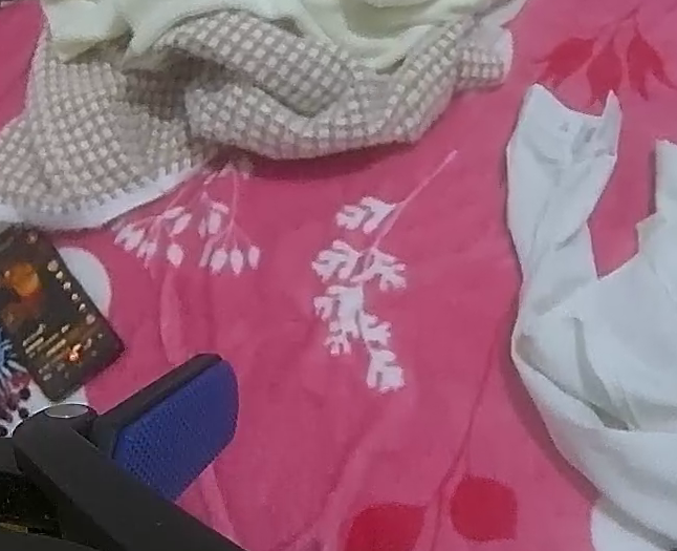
The spot at pixel (33,481) and the spot at pixel (545,407): which is further from the camera? -> spot at pixel (545,407)
What's the depth to the spot at pixel (643,521), in metres? Leave out the unit. -> 0.464
From where this photo was taken, how far away is the spot at pixel (303,84), in metres? Leave out the unit. -> 0.590
In this picture, how far from the camera is the spot at pixel (183,354), in metres? Leave out the unit. -> 0.556
Given 0.4 metres, is the spot at pixel (71,144) nearer the camera than that? Write 1 for yes and 0 for no. -> 0
How far is it from the spot at pixel (33,481) over to the spot at pixel (71,144), in metres? Leave out the unit. -> 0.568
How much distance separates the camera from the spot at pixel (638,239), in metres? Leave out the unit. -> 0.573
